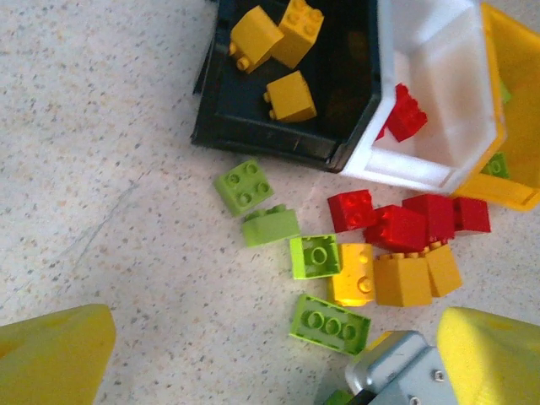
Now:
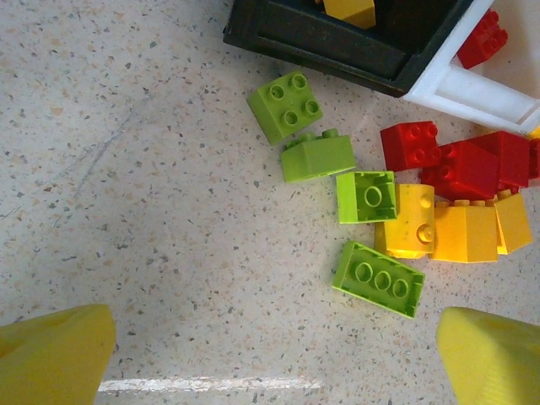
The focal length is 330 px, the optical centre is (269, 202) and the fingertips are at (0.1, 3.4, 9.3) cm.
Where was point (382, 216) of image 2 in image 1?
[329, 271]
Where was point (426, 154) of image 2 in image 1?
[363, 217]
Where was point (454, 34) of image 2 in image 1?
[371, 126]
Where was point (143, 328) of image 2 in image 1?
[127, 378]
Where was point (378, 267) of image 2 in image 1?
[328, 315]
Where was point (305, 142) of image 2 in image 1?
[258, 217]
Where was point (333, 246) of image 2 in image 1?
[290, 299]
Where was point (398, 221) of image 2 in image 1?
[342, 275]
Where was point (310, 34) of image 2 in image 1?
[257, 134]
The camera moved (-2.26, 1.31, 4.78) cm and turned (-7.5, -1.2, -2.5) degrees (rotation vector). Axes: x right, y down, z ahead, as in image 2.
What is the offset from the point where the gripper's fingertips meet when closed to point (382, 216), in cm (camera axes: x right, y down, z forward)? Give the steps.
In image 1: (329, 271)
Lens distortion: small
With the camera's turn undone = (329, 271) rotated by (7.5, 1.2, 2.5) degrees = (333, 230)
Parallax in x = 333 - 382 = -49 px
Pixels from centre = 333 - 269 = 64 px
Depth = (focal length * move right - pixels from centre * move ahead) / parallax = (330 * (-2.26) - 64 * 4.78) / (-49) = (-745.8 - 305.92) / (-49) = -1051.72 / (-49) = 21.5 cm
Right of the camera = (x - centre x) * depth / focal length = (382 - 269) * 21.5 / 330 = 7.4 cm
Down from the camera = (y - centre y) * depth / focal length = (216 - 202) * 21.5 / 330 = 0.9 cm
Offset = (right, down, depth) - fingertips = (7.4, 0.9, 21.5) - (0.1, 3.4, 9.3) = (7.3, -2.5, 12.2) cm
Between the fingers? no
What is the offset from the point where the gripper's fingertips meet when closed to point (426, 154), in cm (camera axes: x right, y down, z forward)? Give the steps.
In image 1: (363, 217)
Lens distortion: small
With the camera's turn undone = (363, 217) rotated by (7.5, 1.2, 2.5) degrees = (371, 178)
Parallax in x = 371 - 426 = -55 px
Pixels from centre = 371 - 269 = 102 px
Depth = (focal length * move right - pixels from centre * move ahead) / parallax = (330 * (-2.26) - 102 * 4.78) / (-55) = (-745.8 - 487.56) / (-55) = -1233.36 / (-55) = 22.4 cm
Right of the camera = (x - centre x) * depth / focal length = (426 - 269) * 22.4 / 330 = 10.7 cm
Down from the camera = (y - centre y) * depth / focal length = (154 - 202) * 22.4 / 330 = -3.3 cm
Offset = (right, down, depth) - fingertips = (10.7, -3.3, 22.4) - (0.1, 3.4, 9.3) = (10.6, -6.7, 13.1) cm
Between the fingers? no
